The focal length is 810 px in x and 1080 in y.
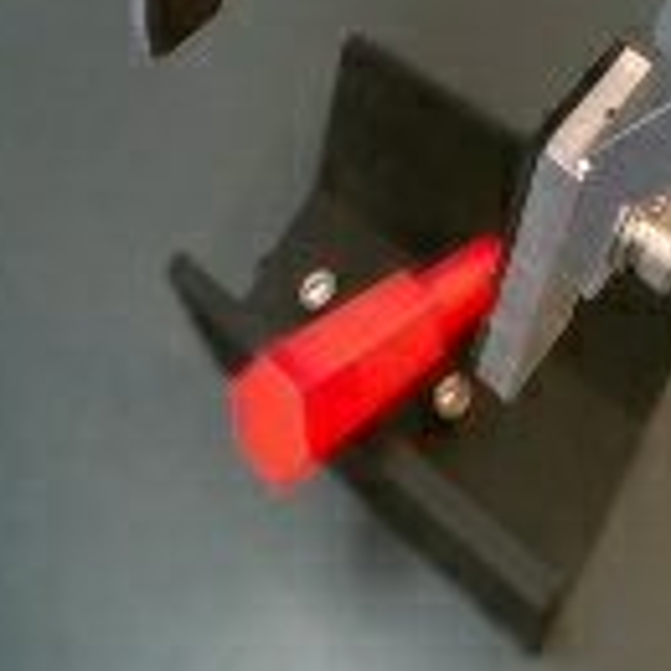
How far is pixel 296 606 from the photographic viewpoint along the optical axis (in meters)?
0.239

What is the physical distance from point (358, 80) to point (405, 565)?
0.113 meters

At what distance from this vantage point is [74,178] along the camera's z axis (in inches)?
12.06

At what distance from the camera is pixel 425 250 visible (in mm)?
259

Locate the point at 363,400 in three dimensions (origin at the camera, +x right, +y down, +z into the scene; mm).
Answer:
(6, 11, 184)

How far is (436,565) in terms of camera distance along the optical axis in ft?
0.763

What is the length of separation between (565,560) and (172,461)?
0.122 metres

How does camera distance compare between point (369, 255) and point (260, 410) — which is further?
point (369, 255)

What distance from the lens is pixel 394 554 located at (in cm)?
23.9

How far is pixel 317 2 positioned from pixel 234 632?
0.181 m

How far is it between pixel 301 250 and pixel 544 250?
0.527 ft

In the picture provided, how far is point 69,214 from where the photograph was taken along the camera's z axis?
0.988 ft

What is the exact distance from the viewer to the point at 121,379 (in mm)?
274

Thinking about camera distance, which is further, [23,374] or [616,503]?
[23,374]

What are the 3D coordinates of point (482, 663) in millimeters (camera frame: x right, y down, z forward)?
(40, 67, 225)

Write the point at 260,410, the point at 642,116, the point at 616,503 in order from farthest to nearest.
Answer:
the point at 616,503 > the point at 260,410 > the point at 642,116

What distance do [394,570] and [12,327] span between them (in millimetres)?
154

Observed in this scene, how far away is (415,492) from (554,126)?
9.7 centimetres

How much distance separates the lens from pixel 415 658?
0.229 m

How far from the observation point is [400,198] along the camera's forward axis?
0.260 m

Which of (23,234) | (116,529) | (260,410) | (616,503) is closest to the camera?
(260,410)

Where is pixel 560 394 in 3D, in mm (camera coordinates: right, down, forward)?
(65, 13, 239)

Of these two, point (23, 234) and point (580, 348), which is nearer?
point (580, 348)
